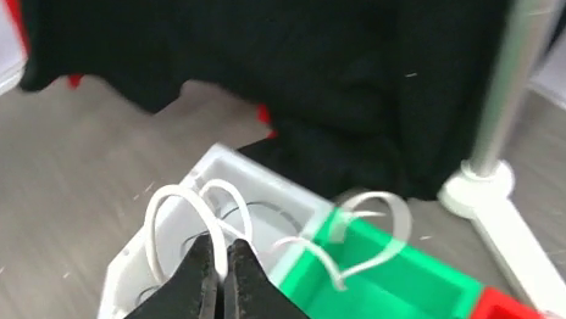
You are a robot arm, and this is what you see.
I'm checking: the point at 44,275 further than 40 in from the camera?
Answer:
No
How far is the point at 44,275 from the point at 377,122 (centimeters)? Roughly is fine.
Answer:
Approximately 35 cm
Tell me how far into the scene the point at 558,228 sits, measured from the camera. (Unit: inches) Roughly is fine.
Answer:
Approximately 19 in
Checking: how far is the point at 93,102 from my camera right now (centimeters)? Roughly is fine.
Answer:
Approximately 60 cm
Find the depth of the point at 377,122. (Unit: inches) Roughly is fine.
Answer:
Approximately 19 in
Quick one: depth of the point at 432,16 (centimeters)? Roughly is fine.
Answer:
Approximately 38 cm
